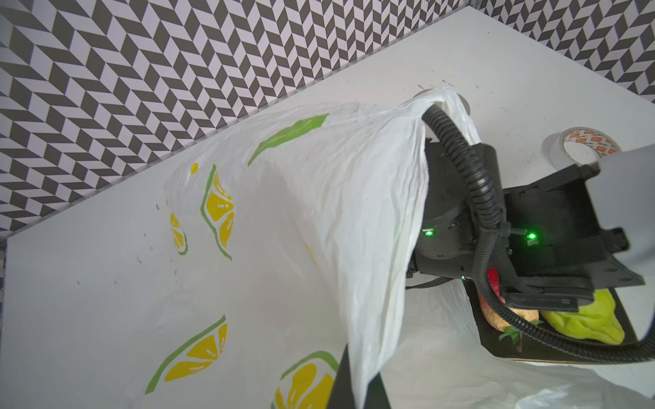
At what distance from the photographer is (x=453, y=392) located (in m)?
0.266

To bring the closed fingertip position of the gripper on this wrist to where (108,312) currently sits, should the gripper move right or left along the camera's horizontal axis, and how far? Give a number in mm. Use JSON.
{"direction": "left", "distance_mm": 340}

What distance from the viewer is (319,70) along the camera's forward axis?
1.791 feet

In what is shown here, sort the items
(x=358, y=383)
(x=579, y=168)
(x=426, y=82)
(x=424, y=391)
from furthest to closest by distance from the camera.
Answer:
(x=426, y=82), (x=424, y=391), (x=579, y=168), (x=358, y=383)

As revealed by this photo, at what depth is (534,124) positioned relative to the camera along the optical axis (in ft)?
1.409

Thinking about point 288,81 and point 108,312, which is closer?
point 108,312

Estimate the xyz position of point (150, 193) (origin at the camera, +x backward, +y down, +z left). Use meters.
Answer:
(-0.415, -0.040, 0.353)

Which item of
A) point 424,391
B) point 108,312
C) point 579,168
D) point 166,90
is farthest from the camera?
point 166,90

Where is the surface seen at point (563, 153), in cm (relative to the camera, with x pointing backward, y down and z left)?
(-37.0, -9.8, -35.2)

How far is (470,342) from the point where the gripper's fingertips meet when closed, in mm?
263

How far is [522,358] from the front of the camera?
26.1 centimetres

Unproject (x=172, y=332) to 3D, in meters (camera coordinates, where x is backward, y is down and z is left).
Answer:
(-0.312, 0.147, 0.237)

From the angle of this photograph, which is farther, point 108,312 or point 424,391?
point 108,312

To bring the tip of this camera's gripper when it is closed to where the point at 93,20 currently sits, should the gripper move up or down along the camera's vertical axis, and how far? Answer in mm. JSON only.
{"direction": "up", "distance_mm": 308}

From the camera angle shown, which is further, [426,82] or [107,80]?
[426,82]

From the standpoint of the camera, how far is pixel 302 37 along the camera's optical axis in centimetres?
48.3

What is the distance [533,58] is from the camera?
517 mm

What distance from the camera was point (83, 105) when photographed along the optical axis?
0.369m

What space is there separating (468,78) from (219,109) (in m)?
0.538

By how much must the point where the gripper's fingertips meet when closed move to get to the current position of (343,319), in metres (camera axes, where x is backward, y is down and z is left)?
(0.012, -0.016, 0.000)

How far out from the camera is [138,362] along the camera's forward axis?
29.9 centimetres

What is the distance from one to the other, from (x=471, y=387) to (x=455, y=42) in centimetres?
67.5

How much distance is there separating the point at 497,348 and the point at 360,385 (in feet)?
0.955

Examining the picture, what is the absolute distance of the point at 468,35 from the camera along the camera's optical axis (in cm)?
57.5

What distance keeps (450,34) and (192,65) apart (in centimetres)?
59.7

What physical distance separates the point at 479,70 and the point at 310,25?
0.378 meters

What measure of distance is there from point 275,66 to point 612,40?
704 millimetres
